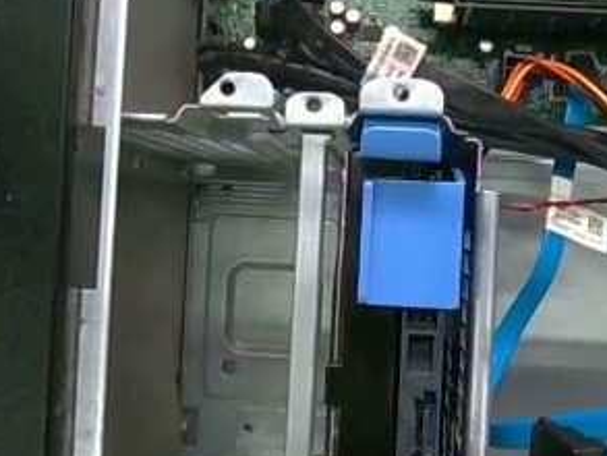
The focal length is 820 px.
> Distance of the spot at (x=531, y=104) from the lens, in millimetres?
approximately 287 millimetres
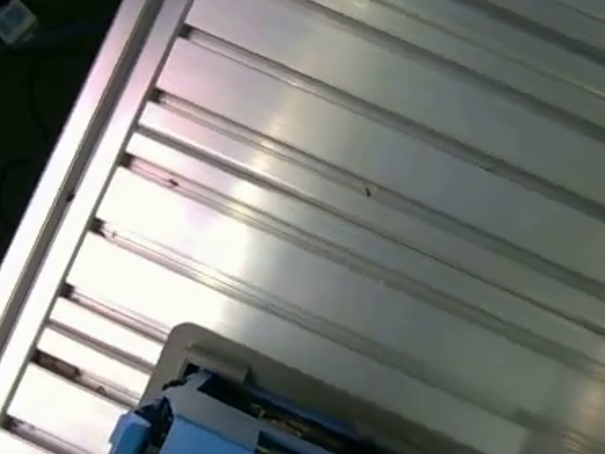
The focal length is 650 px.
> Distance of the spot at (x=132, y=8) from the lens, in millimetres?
approximately 368 millimetres
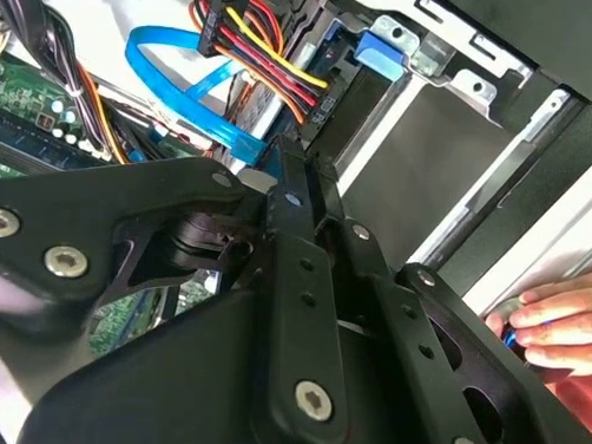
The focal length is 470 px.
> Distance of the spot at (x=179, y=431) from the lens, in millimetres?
approximately 62 millimetres
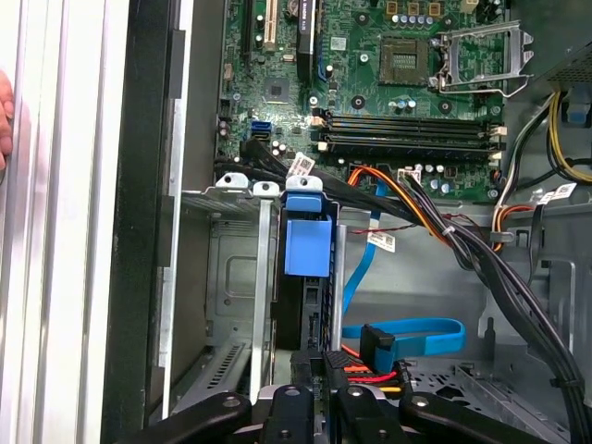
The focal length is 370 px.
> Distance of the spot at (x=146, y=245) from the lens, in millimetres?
approximately 159 millimetres
